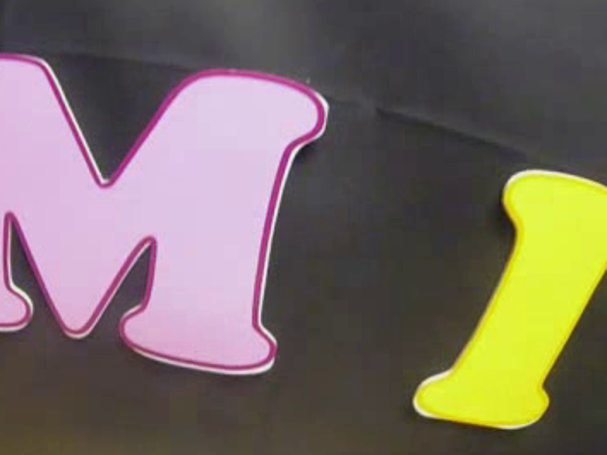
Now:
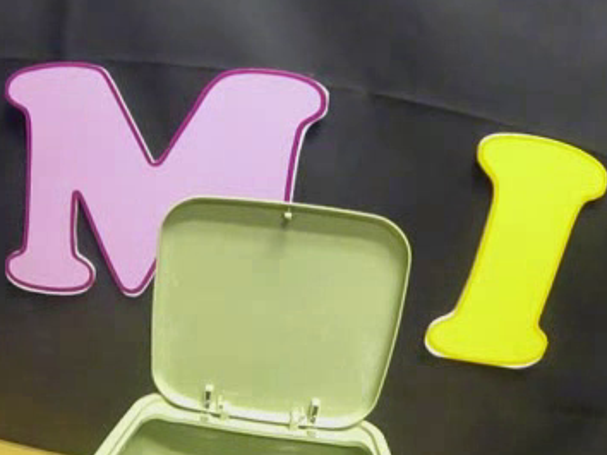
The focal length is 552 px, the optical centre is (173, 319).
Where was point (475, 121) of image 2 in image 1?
[502, 152]
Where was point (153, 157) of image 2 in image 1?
[103, 175]
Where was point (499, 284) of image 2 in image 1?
[507, 341]
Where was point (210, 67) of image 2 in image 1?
[179, 66]
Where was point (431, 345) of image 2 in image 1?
[420, 405]
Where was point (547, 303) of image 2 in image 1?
[556, 362]
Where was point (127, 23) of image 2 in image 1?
[79, 7]
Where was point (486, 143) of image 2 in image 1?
[514, 181]
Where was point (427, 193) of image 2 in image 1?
[438, 236]
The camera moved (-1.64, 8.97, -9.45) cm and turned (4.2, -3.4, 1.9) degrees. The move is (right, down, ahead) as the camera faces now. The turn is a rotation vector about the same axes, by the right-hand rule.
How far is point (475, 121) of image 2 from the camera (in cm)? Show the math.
Match in image 1: (502, 152)
Lens distortion: too large to triangulate
Depth ≈ 46.9 cm
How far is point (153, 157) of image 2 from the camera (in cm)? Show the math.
Match in image 1: (103, 175)
Lens distortion: too large to triangulate
Depth ≈ 55.7 cm
